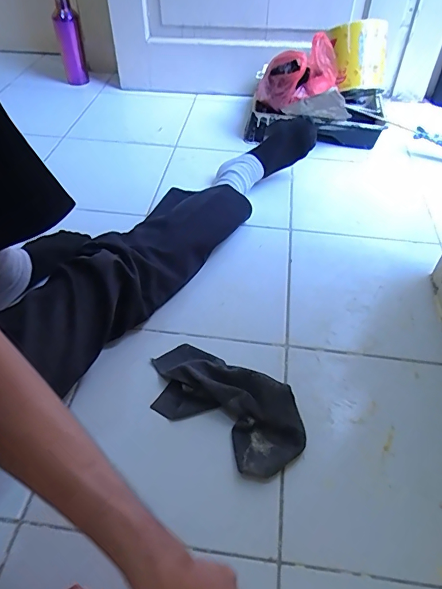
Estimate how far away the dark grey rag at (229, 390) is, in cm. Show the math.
Edge pixels: (162, 355), (299, 454)
Physical size ≈ 23.2 cm
Size in pixels = √((299 − 162)² + (454 − 355)²) = 169 px
Focal length ≈ 430 px
Distance = focal length × physical size ÷ size in pixels = 430 × 23.2 ÷ 169 = 59.0 cm
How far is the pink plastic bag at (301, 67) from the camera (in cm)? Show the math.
Edge pixels: (255, 92), (335, 55)
Physical size ≈ 20.6 cm
Size in pixels = √((335 − 255)² + (92 − 55)²) = 88 px
Distance = focal length × physical size ÷ size in pixels = 430 × 20.6 ÷ 88 = 100.7 cm
